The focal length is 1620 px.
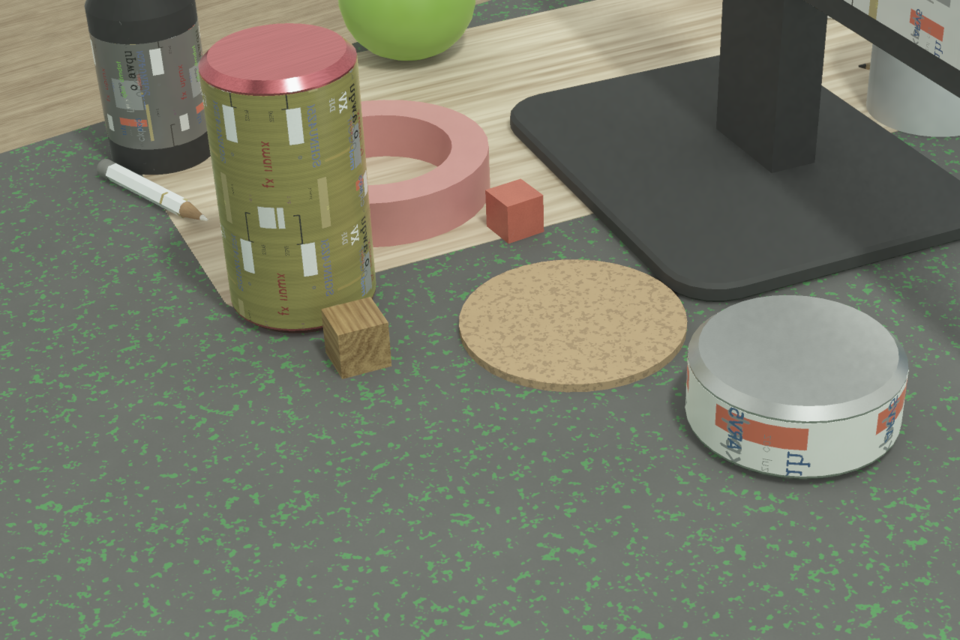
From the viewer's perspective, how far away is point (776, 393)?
0.608 metres

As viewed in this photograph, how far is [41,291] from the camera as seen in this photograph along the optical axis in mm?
754

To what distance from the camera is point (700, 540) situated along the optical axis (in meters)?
0.592

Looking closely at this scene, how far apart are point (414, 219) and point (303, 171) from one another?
11.2cm

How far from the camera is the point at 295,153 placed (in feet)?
2.177

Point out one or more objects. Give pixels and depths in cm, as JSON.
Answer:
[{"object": "cube", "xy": [356, 337], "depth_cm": 67.8}, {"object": "can", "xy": [289, 172], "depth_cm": 66.8}]

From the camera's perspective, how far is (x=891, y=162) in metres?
0.808

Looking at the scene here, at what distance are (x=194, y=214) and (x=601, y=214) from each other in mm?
200

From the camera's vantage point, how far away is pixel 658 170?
0.810 m

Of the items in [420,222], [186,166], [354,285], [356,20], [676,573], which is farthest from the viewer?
[356,20]

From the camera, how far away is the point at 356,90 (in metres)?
0.676

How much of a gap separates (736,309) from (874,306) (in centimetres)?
9.4

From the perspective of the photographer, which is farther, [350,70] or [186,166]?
[186,166]

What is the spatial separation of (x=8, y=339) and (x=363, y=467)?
0.627 feet

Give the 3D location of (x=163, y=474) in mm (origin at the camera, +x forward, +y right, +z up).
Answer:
(636, -124, -61)

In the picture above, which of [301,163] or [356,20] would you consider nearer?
[301,163]

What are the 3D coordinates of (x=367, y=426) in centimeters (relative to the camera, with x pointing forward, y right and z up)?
(65.8, -4.6, -4.3)

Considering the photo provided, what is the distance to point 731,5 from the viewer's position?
0.800 m
